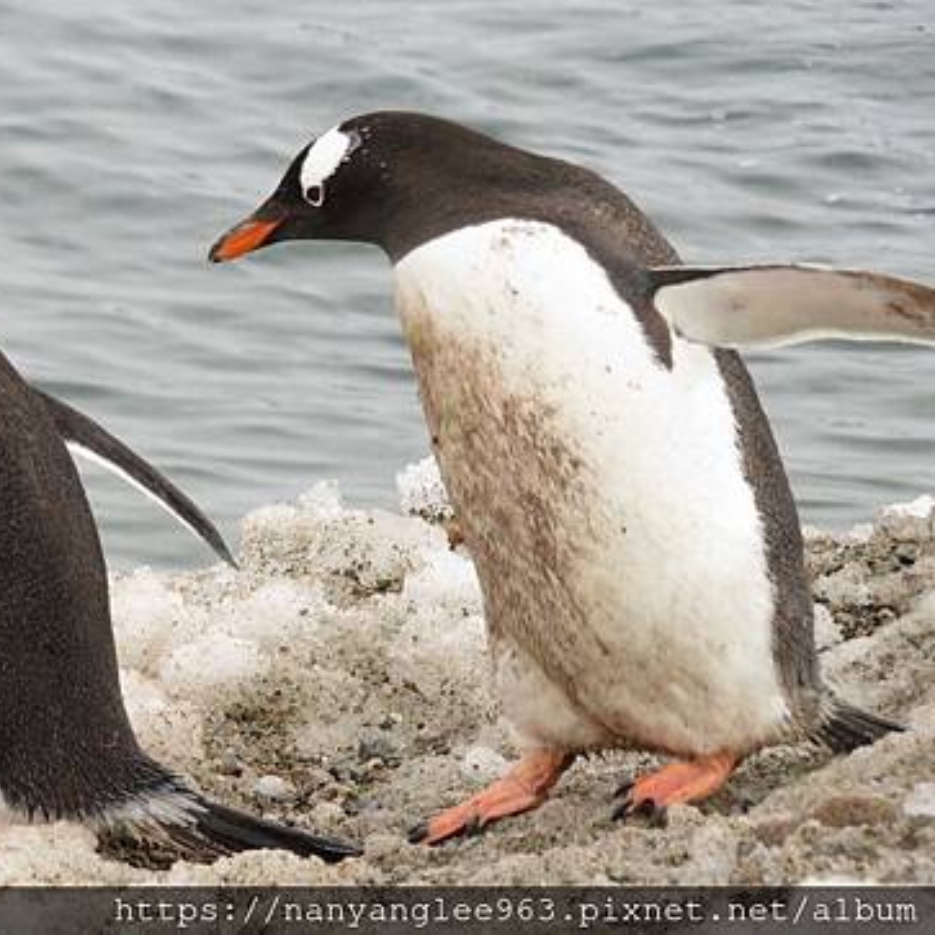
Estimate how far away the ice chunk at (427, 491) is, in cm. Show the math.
Endpoints: (423, 456), (443, 520)
True size ≈ 14.0 cm
Apparent size = √((443 - 423)² + (520 - 456)²) = 67 px
Focal length ≈ 5880 px
Depth = focal length · true size / apparent size = 5880 · 14.0 / 67 = 1228.7 cm
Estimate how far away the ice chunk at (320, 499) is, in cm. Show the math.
Endpoints: (295, 502), (345, 502)
True size ≈ 10.2 cm
Apparent size = 345 - 295 = 50 px
Depth = focal length · true size / apparent size = 5880 · 10.2 / 50 = 1199.5 cm
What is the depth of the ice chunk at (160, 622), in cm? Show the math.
Endpoints: (148, 567), (148, 677)
True size ≈ 19.8 cm
Apparent size = 677 - 567 = 110 px
Depth = focal length · true size / apparent size = 5880 · 19.8 / 110 = 1058.4 cm
